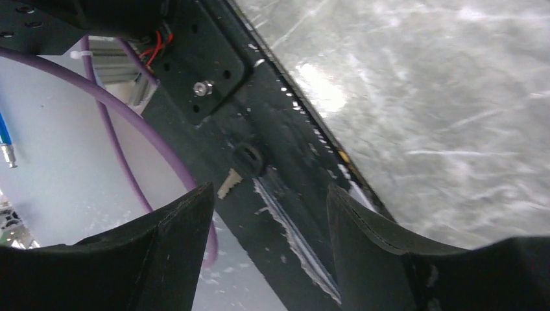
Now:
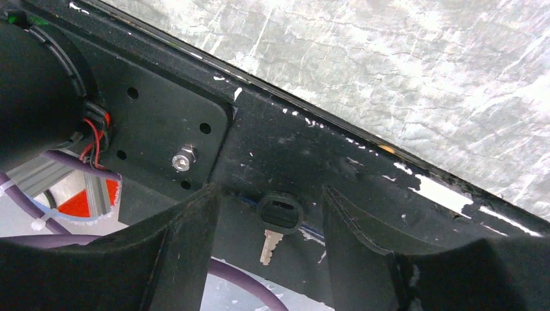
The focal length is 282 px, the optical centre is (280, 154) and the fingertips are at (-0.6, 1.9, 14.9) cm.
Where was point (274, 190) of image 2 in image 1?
[251, 143]
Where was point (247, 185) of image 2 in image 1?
[236, 130]
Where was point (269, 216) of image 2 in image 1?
[238, 158]
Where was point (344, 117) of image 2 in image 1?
[319, 113]
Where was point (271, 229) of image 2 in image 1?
[235, 169]
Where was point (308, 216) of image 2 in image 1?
[265, 176]
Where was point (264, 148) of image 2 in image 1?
[259, 109]
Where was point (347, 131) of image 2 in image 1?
[318, 125]
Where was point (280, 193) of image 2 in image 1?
[253, 145]
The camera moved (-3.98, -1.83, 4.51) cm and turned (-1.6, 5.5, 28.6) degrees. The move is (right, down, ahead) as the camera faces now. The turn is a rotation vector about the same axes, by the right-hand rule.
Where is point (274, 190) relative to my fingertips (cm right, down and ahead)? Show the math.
In image 1: (251, 143)
Lens distortion: small
Corrected for the turn = (251, 143) rotated by (1.6, -5.5, -28.6) degrees = (221, 157)
Shift in x = 221 - 274 = -53 px
Pixels from centre = 221 - 280 = -59 px
Depth = (focal length * move right - pixels from centre * move ahead) / shift = (282 * (-3.98) - (-59) * 4.51) / (-53) = (-1122.36 - (-266.09)) / (-53) = -856.27 / (-53) = 16.2 cm
Right of the camera = (x - centre x) * depth / focal length = (274 - 280) * 16.2 / 282 = -0.3 cm
Down from the camera = (y - centre y) * depth / focal length = (190 - 154) * 16.2 / 282 = 2.1 cm
From the fingertips = (right, down, depth) - fingertips = (-0.3, 2.1, 16.2) - (-0.6, 1.9, 14.9) = (0.3, 0.2, 1.3) cm
Between the fingers? maybe
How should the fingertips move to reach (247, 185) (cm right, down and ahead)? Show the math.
In image 1: (236, 130)
Lens distortion: small
Corrected for the turn = (236, 130) rotated by (1.6, -5.5, -28.6) degrees = (201, 153)
Shift in x = 201 - 247 = -46 px
Pixels from centre = 201 - 280 = -79 px
Depth = (focal length * move right - pixels from centre * move ahead) / shift = (282 * (-3.98) - (-79) * 4.51) / (-46) = (-1122.36 - (-356.29)) / (-46) = -766.07 / (-46) = 16.7 cm
Right of the camera = (x - centre x) * depth / focal length = (247 - 280) * 16.7 / 282 = -2.0 cm
Down from the camera = (y - centre y) * depth / focal length = (185 - 154) * 16.7 / 282 = 1.8 cm
From the fingertips = (right, down, depth) - fingertips = (-2.0, 1.8, 16.7) - (-0.6, 1.9, 14.9) = (-1.4, -0.1, 1.8) cm
Between the fingers? maybe
